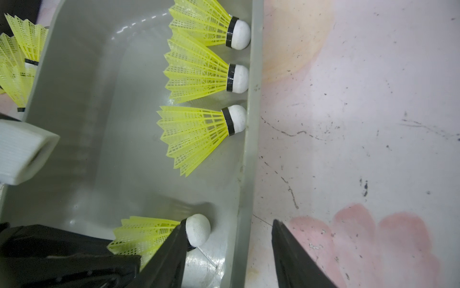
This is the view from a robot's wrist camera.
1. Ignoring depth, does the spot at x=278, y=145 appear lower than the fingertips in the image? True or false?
False.
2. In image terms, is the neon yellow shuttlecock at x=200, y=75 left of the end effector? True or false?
True
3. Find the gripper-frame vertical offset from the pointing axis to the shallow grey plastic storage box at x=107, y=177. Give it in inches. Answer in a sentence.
Move the gripper 1.8 in down.
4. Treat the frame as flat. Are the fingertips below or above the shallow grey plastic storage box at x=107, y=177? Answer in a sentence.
The fingertips appear below the shallow grey plastic storage box at x=107, y=177 in the frame.
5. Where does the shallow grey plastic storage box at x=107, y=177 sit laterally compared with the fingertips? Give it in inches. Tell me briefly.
Close to 6.2 in left.
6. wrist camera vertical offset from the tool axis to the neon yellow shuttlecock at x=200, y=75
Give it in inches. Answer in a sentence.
Move 2.8 in up.
